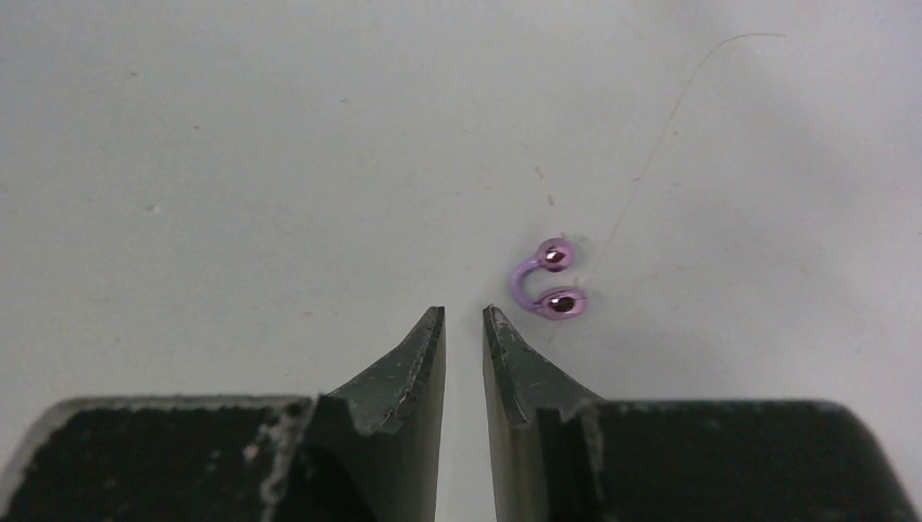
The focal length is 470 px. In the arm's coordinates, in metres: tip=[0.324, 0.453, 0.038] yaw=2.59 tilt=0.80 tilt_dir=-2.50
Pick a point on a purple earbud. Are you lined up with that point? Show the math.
Purple earbud: pixel (558, 305)
Spot straight below the gripper: (445, 303)
Gap right in the image ≈ 0.045 m
Gap up in the image ≈ -0.004 m
Image right, in the arm's axes = (cos(yaw), sin(yaw)) = (cos(2.59), sin(2.59)) = (-0.852, 0.524)
Image up, in the arm's axes = (-sin(yaw), cos(yaw)) = (-0.524, -0.852)
Move = gap right · image right + gap up · image up = 0.045 · (-0.852, 0.524) + (-0.004) · (-0.524, -0.852) = (-0.036, 0.027) m
New position = tip + move = (0.324, 0.453) + (-0.036, 0.027) = (0.288, 0.480) m
Distance to move = √((-0.036)² + 0.027²) = 0.045 m
Lined up (within 0.02 m)? 0.045 ≥ 0.02, so no
